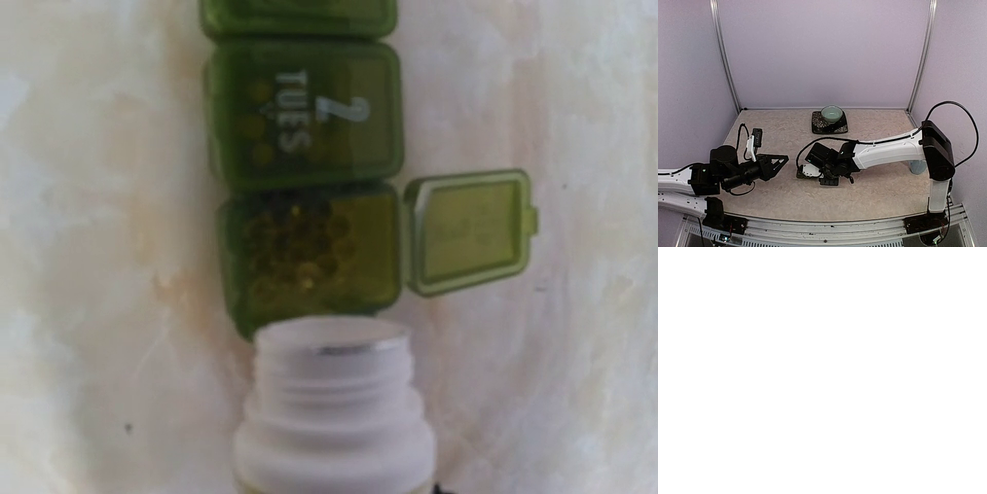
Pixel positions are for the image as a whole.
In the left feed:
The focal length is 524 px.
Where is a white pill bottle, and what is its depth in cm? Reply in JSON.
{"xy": [331, 412], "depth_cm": 6.9}
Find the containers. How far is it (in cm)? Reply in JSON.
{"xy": [304, 114], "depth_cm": 9.8}
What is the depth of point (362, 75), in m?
0.101
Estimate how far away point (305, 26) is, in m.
0.094
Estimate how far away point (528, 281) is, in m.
0.171
